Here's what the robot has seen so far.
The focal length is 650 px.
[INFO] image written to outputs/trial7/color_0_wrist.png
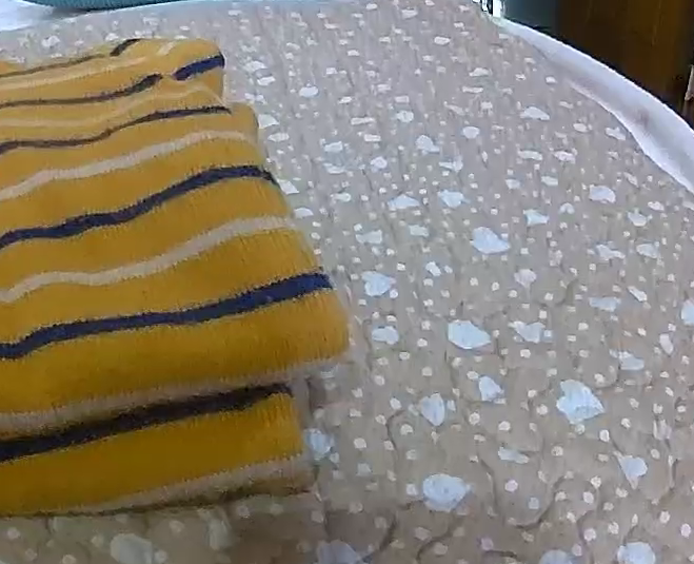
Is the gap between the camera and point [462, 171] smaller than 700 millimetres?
Yes.
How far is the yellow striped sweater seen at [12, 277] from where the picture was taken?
159 millimetres.
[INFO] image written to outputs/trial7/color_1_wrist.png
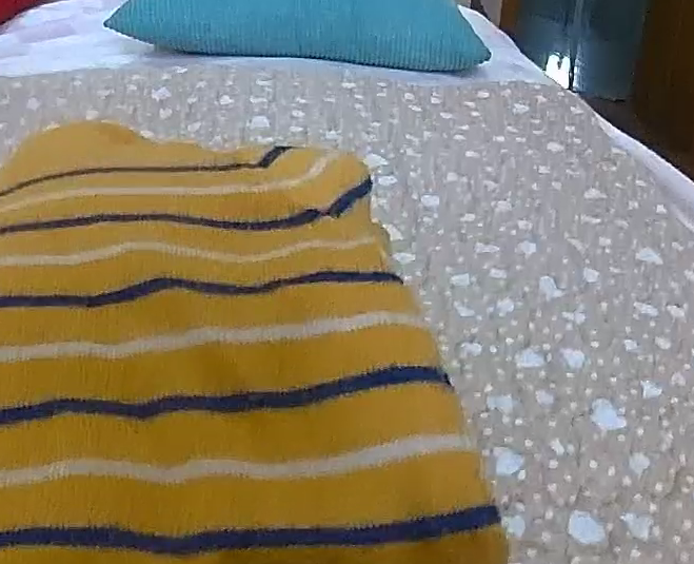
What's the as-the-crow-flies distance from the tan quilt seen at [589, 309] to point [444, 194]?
132 millimetres.
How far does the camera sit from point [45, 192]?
233 millimetres.
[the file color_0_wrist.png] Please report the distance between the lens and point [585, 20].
2729 millimetres.
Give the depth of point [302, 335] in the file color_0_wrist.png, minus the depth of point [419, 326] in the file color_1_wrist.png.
-36 millimetres.
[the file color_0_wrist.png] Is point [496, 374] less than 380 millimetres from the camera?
Yes.
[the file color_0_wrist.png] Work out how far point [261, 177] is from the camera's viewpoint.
180 millimetres.
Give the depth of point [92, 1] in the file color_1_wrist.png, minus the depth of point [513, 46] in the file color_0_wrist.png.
520 millimetres.
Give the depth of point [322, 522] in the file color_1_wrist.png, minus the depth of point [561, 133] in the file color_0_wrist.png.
-222 millimetres.
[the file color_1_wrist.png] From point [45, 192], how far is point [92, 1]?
983 millimetres.
